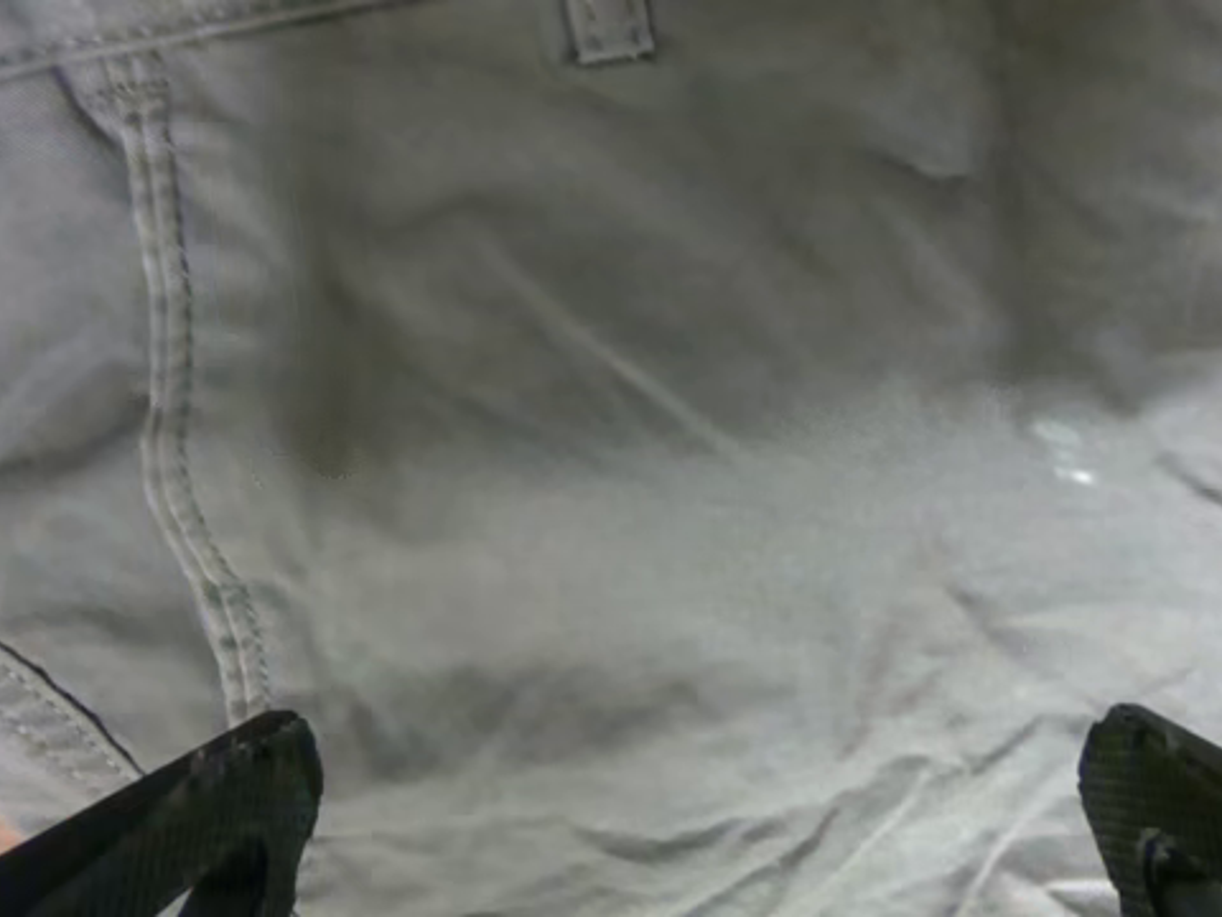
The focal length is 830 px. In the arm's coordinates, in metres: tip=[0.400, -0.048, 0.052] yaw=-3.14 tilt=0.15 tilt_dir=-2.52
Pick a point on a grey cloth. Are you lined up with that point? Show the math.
Grey cloth: at (813, 396)
Going straight down, the gripper lands at: (661, 523)
Offset right in the picture ≈ 0.026 m
Offset up in the picture ≈ 0.024 m
Picture right, in the arm's axes = (cos(yaw), sin(yaw)) = (cos(-3.14), sin(-3.14)) = (-1.000, -0.002)
Picture up, in the arm's axes = (-sin(yaw), cos(yaw)) = (0.002, -1.000)
Move = offset right · picture right + offset up · picture up = 0.026 · (-1.000, -0.002) + 0.024 · (0.002, -1.000) = (-0.026, -0.024) m
New position = tip + move = (0.400, -0.048) + (-0.026, -0.024) = (0.374, -0.072) m
Length of the move = √((-0.026)² + (-0.024)²) = 0.035 m
Lined up (within 0.02 m)? 0.035 ≥ 0.02, so no
